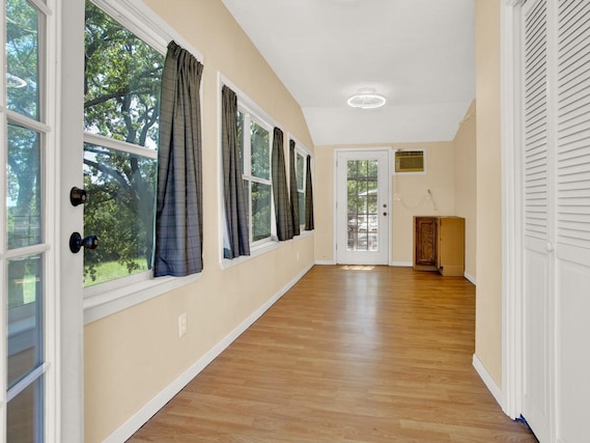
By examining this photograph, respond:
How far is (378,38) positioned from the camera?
290cm

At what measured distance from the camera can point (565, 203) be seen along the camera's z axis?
1.21 m

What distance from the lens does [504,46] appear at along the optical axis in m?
1.64

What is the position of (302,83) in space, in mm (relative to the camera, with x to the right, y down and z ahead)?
(92, -1665, 4039)

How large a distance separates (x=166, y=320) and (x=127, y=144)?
0.93 meters

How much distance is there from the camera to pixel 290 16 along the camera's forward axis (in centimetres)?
259

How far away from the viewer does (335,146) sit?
617 centimetres

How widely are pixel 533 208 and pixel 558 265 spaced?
1.04 feet

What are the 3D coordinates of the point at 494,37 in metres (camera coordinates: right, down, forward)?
(1.09, -1.01, 1.79)

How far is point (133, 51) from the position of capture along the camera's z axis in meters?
1.70

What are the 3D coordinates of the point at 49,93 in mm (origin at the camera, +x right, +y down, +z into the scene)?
(-727, -378, 1024)

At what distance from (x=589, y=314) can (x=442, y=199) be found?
16.7ft

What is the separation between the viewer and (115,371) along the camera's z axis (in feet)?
4.90

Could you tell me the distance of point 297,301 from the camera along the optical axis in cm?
377

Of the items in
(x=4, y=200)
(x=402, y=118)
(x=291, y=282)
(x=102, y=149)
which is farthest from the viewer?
(x=402, y=118)

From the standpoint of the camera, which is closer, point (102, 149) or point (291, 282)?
point (102, 149)

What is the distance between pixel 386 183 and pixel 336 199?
954 millimetres

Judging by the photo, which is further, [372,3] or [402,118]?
[402,118]

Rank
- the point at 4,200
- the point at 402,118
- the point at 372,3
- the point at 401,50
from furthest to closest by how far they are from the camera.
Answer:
the point at 402,118, the point at 401,50, the point at 372,3, the point at 4,200

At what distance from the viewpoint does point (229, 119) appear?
2519 millimetres

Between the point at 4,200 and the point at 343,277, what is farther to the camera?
the point at 343,277

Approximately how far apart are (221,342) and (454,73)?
3.62m

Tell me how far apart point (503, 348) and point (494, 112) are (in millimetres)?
1259
